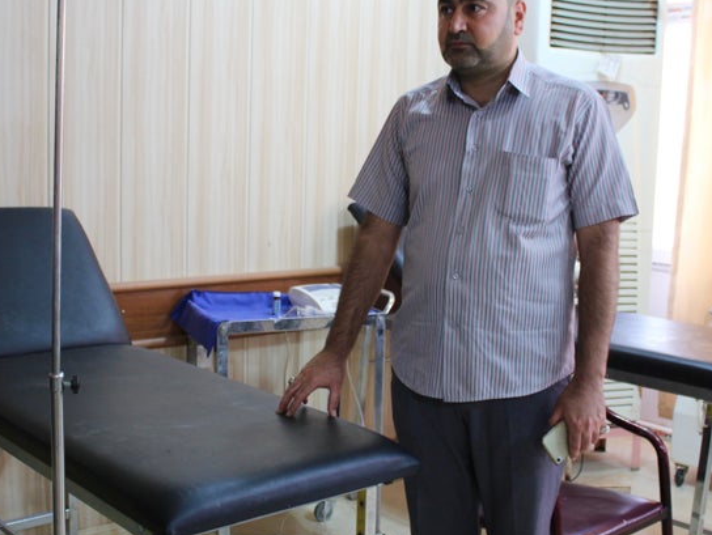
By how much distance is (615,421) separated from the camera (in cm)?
215

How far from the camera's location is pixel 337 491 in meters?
1.54

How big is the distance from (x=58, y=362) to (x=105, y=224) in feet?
5.16

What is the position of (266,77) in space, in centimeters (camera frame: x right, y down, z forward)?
(-28, -60, 301)

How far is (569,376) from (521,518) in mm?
286

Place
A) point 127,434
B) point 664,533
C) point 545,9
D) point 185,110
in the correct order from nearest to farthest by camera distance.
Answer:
1. point 127,434
2. point 664,533
3. point 185,110
4. point 545,9

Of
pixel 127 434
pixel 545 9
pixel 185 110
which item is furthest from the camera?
pixel 545 9

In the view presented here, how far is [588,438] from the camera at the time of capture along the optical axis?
172 centimetres

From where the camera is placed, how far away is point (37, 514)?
2.67 meters

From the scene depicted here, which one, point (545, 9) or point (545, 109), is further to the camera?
point (545, 9)

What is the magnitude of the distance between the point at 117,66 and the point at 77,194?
378mm

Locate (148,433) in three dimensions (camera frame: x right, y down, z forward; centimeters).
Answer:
(-35, 28, 161)

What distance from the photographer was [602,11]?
346 cm

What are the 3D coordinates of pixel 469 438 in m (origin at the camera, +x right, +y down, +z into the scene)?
(0.21, 0.33, 1.81)

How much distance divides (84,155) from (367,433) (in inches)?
54.3

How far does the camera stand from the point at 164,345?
2.85m

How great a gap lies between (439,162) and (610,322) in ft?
1.44

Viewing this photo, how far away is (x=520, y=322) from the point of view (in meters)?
1.76

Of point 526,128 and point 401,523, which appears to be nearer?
point 526,128

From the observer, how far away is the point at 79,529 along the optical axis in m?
2.77

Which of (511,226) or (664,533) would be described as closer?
(511,226)

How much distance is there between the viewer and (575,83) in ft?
5.92

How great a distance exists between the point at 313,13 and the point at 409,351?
63.3 inches
